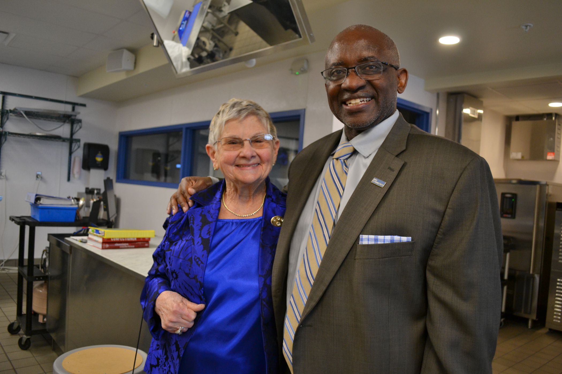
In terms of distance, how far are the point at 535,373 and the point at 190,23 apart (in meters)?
3.82

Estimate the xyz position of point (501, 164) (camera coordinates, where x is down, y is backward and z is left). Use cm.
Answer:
(-35, -624, -342)

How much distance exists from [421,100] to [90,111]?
520 centimetres

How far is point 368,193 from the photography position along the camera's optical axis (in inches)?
41.4

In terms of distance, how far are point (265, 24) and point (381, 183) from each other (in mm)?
1383

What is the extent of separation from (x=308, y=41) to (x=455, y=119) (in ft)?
9.78

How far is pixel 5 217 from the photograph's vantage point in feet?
19.2

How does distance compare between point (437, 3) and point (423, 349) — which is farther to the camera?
point (437, 3)

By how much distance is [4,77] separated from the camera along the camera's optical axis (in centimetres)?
578

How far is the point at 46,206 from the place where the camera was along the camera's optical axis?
3.43 metres

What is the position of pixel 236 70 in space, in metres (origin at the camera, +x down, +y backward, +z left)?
(-1.29, -4.45, 0.49)

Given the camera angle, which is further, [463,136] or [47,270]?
[463,136]

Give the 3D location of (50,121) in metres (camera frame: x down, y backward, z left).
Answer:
(-1.00, -6.18, 3.54)

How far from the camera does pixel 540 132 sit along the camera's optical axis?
5.77 metres

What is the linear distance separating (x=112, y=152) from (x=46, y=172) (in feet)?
3.45

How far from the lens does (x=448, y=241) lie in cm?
95

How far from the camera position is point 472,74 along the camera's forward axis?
4012mm

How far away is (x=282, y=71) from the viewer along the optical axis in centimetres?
398

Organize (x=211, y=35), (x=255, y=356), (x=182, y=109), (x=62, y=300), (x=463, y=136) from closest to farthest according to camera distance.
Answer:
(x=255, y=356), (x=211, y=35), (x=62, y=300), (x=463, y=136), (x=182, y=109)

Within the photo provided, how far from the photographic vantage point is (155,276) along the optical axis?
58.2 inches

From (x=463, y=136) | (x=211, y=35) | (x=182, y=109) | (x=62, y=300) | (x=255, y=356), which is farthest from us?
(x=182, y=109)

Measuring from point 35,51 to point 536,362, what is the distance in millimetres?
6519
